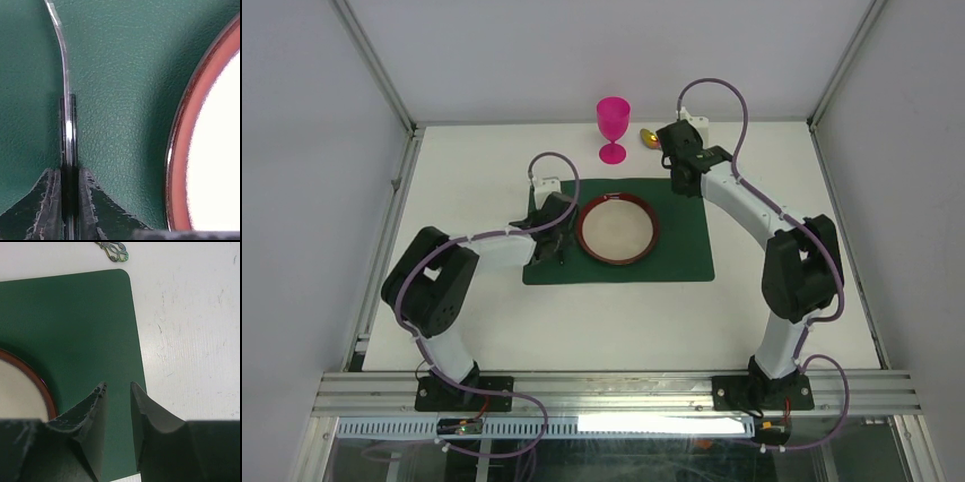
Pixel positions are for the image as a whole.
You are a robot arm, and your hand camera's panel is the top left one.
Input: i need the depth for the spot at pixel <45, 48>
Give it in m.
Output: Approximately 0.148 meters.
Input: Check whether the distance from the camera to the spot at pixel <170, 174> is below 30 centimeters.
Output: Yep
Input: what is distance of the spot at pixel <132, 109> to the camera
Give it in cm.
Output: Around 15.8 centimeters.
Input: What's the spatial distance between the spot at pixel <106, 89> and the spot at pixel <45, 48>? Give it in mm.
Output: It's about 37 millimeters.
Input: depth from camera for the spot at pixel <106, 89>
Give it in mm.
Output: Around 155 millimeters.
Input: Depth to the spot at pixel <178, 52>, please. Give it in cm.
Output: Close to 16.3 centimeters.
